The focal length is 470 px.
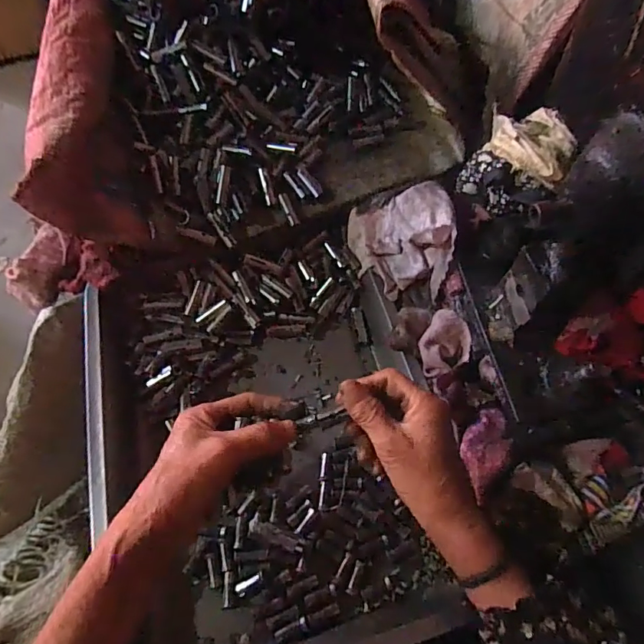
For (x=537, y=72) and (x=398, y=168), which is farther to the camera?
(x=398, y=168)

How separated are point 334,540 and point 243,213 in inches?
12.07

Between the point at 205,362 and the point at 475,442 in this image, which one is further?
the point at 205,362

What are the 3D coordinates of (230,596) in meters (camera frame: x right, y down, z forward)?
(-0.070, 0.211, 0.365)

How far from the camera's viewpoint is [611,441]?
1.248ft

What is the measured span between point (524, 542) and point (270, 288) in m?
0.314

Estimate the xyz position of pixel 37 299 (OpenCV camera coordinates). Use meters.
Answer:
(-0.274, -0.022, 0.470)

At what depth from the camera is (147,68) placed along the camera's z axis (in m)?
0.484

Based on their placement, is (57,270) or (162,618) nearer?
(162,618)

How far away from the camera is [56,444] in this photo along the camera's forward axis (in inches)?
17.36

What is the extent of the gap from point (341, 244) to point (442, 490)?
0.904 feet

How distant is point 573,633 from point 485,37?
0.479 meters

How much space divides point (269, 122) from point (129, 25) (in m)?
0.169

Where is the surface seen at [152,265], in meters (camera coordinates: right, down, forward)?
(-0.169, -0.057, 0.481)

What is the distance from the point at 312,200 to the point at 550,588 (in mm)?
374

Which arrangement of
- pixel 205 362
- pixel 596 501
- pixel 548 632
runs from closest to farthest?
1. pixel 548 632
2. pixel 596 501
3. pixel 205 362

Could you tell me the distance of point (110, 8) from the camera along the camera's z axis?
476mm

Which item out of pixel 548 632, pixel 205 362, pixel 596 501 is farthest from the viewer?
pixel 205 362

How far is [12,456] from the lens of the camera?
42.4 centimetres

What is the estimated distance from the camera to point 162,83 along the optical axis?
0.483 m

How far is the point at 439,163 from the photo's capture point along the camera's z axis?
48.3cm

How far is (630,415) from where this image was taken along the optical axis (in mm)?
379

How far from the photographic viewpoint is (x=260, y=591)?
1.200ft
